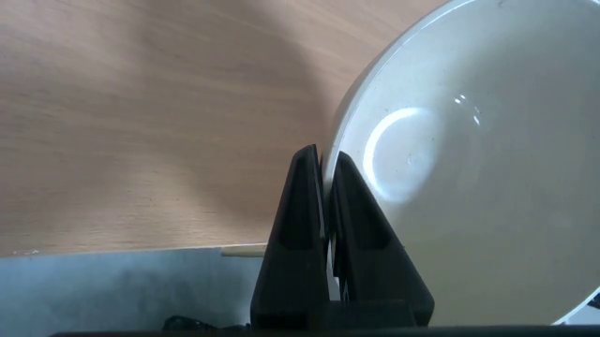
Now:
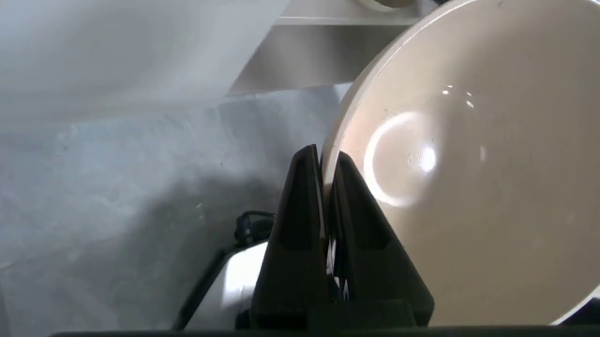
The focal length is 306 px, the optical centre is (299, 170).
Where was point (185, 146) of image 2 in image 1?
[136, 265]
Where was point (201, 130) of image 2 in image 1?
[154, 253]
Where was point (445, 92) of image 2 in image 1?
moved
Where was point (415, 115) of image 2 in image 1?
moved
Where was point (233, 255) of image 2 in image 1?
out of view
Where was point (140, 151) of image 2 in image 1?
[95, 265]
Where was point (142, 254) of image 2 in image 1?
out of view
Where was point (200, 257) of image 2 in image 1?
out of view
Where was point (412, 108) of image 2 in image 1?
moved
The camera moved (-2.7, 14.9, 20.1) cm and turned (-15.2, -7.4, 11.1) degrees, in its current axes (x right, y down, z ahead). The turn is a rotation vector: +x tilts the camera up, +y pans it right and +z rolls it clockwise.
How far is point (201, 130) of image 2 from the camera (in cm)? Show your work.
Match in image 1: (154, 253)
Lens distortion: small
With the camera's turn undone = (154, 253) rotated by (15.2, 7.4, -11.1) degrees = (214, 189)
Parallax in y = 189 - 130 = 59 px
Pixels from centre = 189 - 170 = 19 px
Depth = (focal length × move down - pixels from centre × move ahead) / parallax = (306 × 14.9 - 19 × 20.1) / 59 = (4559.4 - 381.9) / 59 = 4177.5 / 59 = 70.8 cm
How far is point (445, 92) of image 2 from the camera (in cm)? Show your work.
Match in image 1: it moved, so can't triangulate
Estimated depth ≈ 15.3 cm
